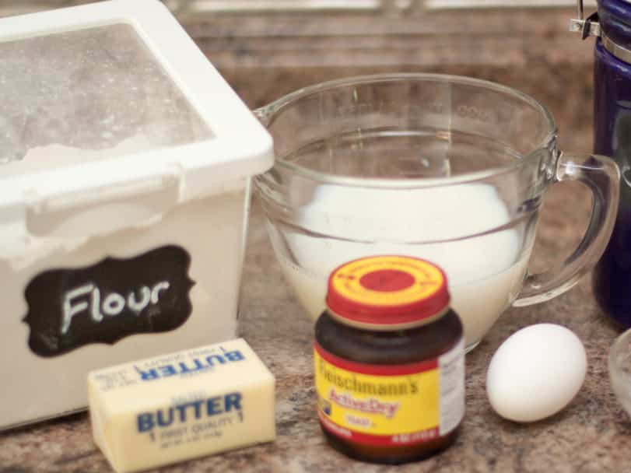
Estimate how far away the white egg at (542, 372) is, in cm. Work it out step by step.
Endpoints: (486, 371), (587, 371)
Actual span ≈ 4.5 cm
Span in the image = 587 − 486 = 101 px
Focal length ≈ 2210 px
Depth = focal length × actual span / span in the image = 2210 × 4.5 / 101 = 98.5 cm
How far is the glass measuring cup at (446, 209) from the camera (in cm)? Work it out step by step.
Endpoints: (256, 184), (621, 184)
Actual span ≈ 17.2 cm
Span in the image = 621 − 256 = 365 px
Depth = focal length × actual span / span in the image = 2210 × 17.2 / 365 = 104.1 cm
